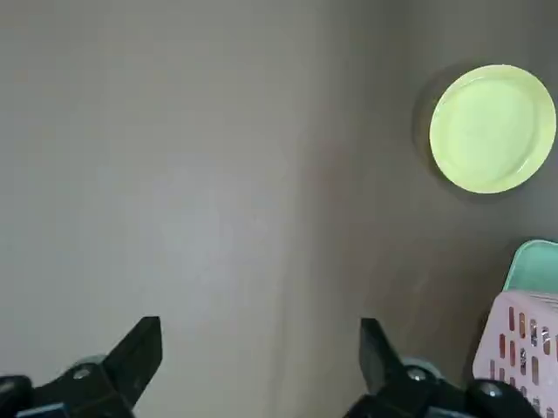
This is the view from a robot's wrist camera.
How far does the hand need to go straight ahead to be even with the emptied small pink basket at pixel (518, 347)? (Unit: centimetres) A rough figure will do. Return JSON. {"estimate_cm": 27}
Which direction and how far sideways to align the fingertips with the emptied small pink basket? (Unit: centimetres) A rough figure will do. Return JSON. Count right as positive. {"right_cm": 32}
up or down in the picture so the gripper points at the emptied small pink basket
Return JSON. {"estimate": "down"}
